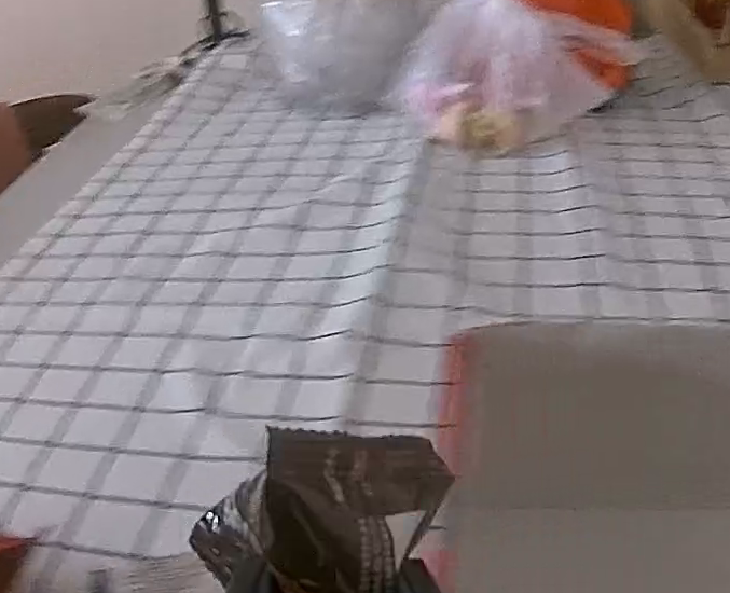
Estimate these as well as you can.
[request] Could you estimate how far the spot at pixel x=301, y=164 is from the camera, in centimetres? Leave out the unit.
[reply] 79.1
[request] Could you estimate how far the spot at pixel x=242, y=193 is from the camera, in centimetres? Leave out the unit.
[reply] 74.5
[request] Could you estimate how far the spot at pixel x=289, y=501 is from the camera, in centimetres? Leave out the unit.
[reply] 12.8
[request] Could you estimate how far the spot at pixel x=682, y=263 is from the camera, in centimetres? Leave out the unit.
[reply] 57.2
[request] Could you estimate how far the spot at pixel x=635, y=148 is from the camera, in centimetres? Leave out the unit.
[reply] 75.8
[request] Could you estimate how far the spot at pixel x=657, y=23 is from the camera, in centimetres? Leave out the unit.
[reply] 106.0
